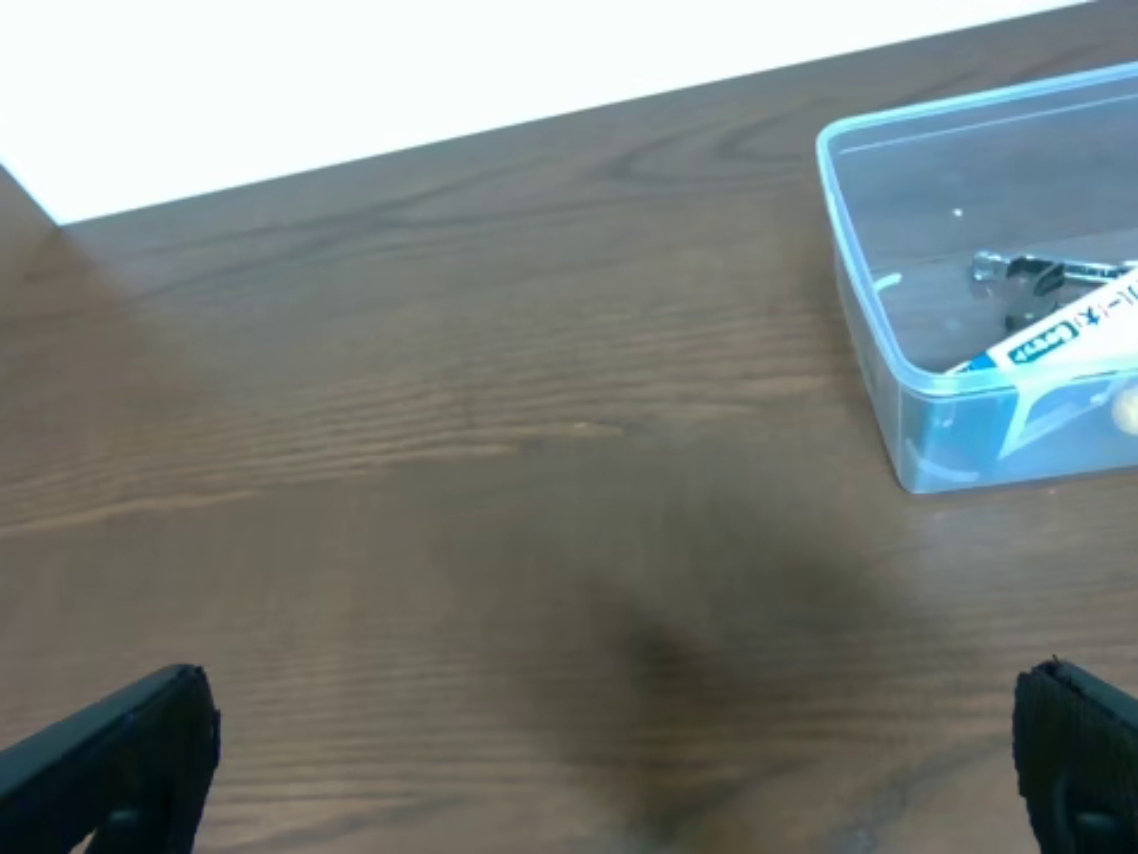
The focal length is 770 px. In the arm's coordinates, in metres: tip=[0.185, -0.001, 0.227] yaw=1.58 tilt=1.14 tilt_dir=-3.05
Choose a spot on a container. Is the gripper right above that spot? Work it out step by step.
Container: pixel (1087, 164)
Spot straight below the gripper: below the picture
Offset right in the picture: about 0.218 m
Offset up in the picture: about 0.343 m
Picture right, in the arm's axes = (cos(yaw), sin(yaw)) = (cos(1.58), sin(1.58)) = (-0.009, 1.000)
Picture up, in the arm's axes = (-sin(yaw), cos(yaw)) = (-1.000, -0.009)
Move = offset right * picture right + offset up * picture up = 0.218 * (-0.009, 1.000) + 0.343 * (-1.000, -0.009) = (-0.345, 0.215) m
Goal = tip + move = (0.185, -0.001) + (-0.345, 0.215) = (-0.160, 0.214) m
Distance to move = sqrt((-0.345)^2 + 0.215^2) = 0.407 m
Lined up (within 0.02 m)? 0.407 >= 0.02, so no
